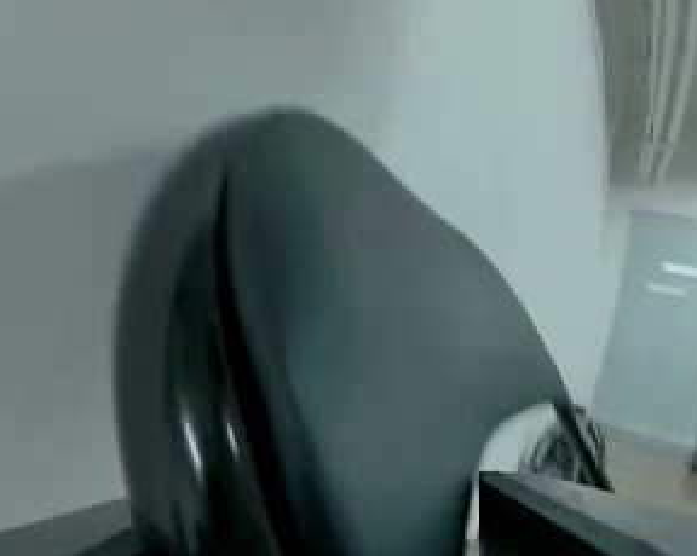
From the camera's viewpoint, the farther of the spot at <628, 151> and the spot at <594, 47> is the spot at <628, 151>.
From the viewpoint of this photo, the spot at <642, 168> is 2.82 m away.
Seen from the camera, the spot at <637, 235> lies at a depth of 3.09 m.
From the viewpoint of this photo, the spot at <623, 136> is 3.00 m away.
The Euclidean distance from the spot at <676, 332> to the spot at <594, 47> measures 2.92 m.
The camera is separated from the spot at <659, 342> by 2.83 m.
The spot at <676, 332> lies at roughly 2.74 m from the camera.
